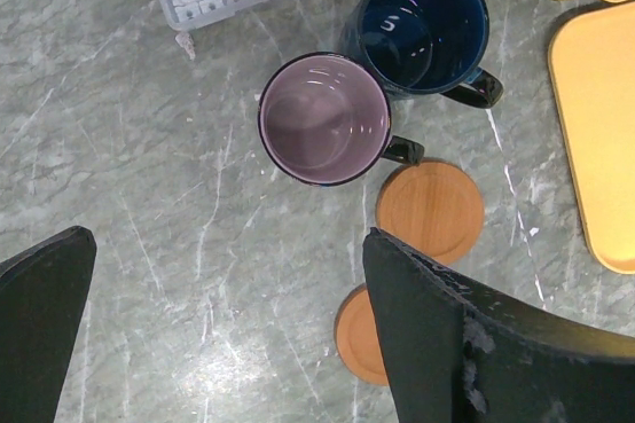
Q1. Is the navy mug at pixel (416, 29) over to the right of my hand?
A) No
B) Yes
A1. B

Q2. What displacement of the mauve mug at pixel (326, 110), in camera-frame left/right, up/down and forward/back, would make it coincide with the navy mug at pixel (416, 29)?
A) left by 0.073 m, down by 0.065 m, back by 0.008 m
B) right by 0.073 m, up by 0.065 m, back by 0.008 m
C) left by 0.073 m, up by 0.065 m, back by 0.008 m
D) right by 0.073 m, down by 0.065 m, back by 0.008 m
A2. B

